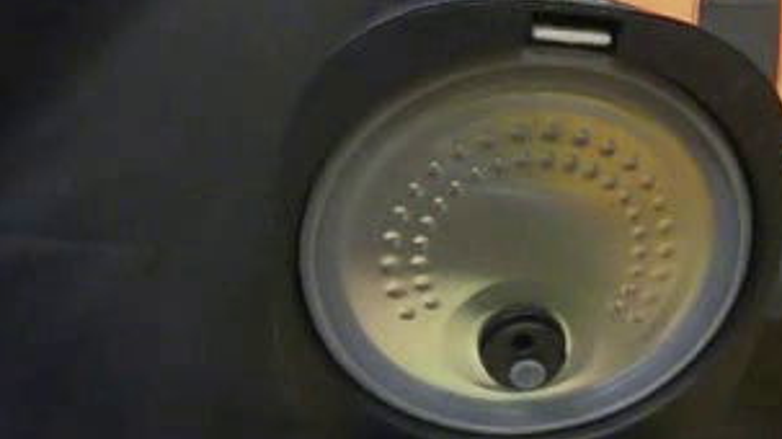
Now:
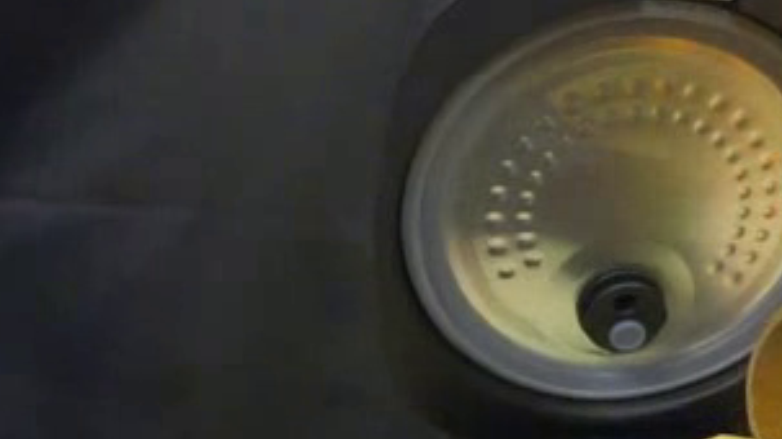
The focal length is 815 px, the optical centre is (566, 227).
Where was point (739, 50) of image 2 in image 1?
[623, 94]
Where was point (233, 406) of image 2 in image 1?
[193, 435]
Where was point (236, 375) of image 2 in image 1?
[194, 405]
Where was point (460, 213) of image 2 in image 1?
[357, 257]
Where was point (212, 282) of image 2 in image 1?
[170, 313]
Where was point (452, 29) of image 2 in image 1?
[334, 82]
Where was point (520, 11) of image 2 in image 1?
[398, 63]
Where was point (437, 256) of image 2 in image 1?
[336, 299]
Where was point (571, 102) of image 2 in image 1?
[458, 148]
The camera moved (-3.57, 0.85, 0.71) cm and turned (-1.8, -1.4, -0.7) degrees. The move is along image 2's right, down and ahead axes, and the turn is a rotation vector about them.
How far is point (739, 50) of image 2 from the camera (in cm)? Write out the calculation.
In image 1: (623, 94)
Lens distortion: too large to triangulate
Depth by eye ~ 29.6 cm
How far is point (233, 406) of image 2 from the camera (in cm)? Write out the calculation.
In image 1: (193, 435)
Lens distortion: too large to triangulate
Depth by eye ~ 90.4 cm
